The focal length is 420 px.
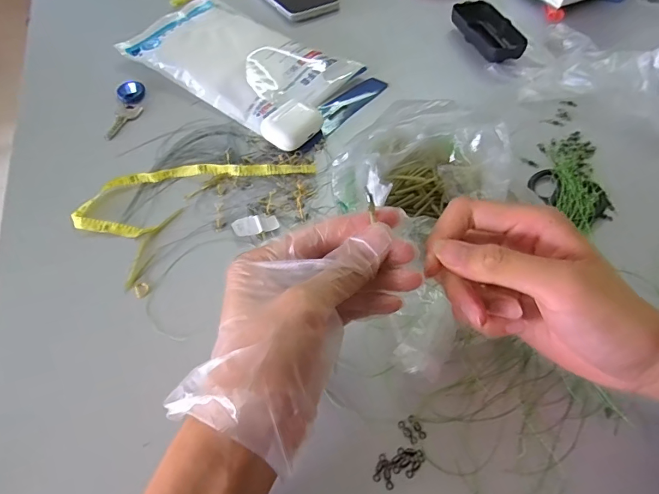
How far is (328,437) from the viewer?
263 millimetres

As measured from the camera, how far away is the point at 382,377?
0.284 metres

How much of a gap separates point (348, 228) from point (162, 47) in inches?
15.02

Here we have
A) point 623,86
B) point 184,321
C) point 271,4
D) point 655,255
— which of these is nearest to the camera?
point 184,321

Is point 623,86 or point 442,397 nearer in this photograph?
point 442,397

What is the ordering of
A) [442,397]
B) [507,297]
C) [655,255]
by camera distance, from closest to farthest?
[507,297]
[442,397]
[655,255]

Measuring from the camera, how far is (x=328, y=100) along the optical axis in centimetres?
44.6

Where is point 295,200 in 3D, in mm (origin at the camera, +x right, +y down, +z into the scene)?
(-31, -41, 371)

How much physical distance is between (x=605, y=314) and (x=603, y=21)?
57.8 centimetres

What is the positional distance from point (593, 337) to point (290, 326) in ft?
0.492

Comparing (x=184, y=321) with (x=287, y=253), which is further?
(x=184, y=321)

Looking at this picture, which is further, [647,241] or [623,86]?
[623,86]

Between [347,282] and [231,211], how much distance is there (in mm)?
172

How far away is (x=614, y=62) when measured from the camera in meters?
0.425

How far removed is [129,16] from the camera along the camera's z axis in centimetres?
54.0

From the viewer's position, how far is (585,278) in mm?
213

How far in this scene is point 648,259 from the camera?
0.345 metres

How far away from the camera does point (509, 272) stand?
0.728ft

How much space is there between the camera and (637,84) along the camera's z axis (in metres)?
0.409

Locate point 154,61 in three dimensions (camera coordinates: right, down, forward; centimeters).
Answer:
(-19.8, -21.0, 47.2)

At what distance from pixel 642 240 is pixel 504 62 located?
26.3 cm

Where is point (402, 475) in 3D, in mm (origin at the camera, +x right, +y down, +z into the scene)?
(42, 134, 252)

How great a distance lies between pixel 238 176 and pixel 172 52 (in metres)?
0.206
